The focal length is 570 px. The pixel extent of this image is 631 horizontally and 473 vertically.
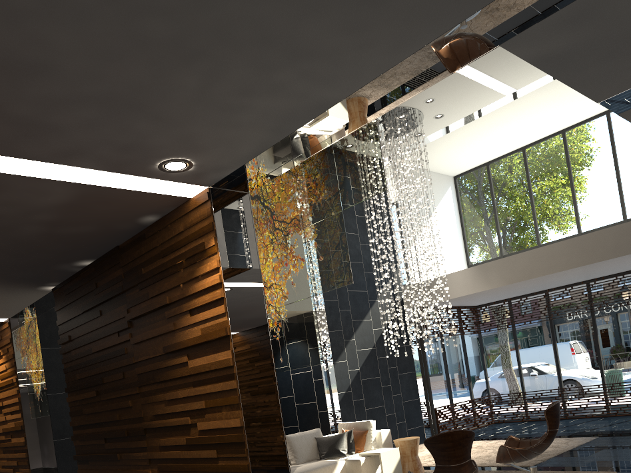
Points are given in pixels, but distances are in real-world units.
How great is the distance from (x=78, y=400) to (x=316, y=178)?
2961 mm

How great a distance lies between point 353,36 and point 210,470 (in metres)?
2.64

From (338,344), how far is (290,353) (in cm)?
542

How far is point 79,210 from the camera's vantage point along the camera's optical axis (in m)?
3.75

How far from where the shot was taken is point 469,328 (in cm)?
1325

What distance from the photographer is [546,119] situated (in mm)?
11971

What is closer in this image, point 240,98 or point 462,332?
point 240,98

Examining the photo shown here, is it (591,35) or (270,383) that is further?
(270,383)

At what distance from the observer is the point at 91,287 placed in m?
4.93

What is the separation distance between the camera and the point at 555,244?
32.9 feet

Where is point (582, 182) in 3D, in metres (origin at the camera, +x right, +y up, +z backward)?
(5.39, 1.05, -12.18)

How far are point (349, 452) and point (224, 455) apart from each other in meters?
4.80

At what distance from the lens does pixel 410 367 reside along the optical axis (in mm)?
11406

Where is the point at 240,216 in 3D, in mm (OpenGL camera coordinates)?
(-478, 117, -3810)

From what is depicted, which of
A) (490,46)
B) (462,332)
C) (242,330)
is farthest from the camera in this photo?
(462,332)

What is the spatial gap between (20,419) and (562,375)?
10.3 meters

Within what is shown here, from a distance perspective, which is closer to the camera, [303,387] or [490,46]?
[490,46]

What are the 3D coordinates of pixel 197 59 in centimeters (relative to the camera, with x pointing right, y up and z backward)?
(-45, 66, -243)

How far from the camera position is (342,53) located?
101 inches

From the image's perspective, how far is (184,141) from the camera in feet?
10.1

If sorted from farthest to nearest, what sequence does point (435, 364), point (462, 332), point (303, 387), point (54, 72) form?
point (462, 332)
point (435, 364)
point (303, 387)
point (54, 72)

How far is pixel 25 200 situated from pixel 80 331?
6.48 ft

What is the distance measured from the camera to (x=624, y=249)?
30.3 feet
